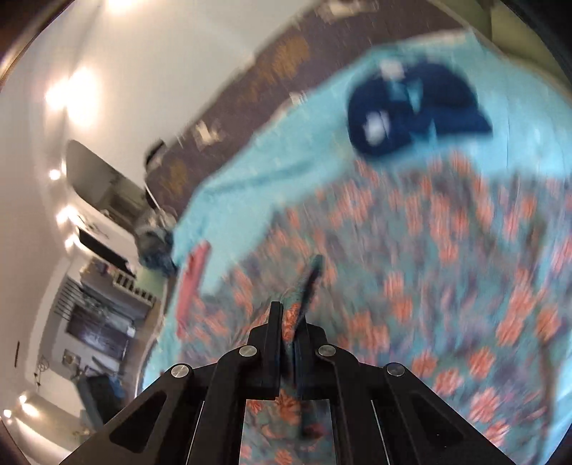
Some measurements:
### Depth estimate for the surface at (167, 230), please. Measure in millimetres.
1194 millimetres

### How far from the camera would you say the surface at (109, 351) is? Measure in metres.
3.148 metres

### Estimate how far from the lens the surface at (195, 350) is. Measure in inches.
12.8 inches

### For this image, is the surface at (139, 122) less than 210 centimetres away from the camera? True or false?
true

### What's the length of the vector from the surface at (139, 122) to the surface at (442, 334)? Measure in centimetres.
176.3 centimetres

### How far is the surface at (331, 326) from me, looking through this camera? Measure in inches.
6.9 inches

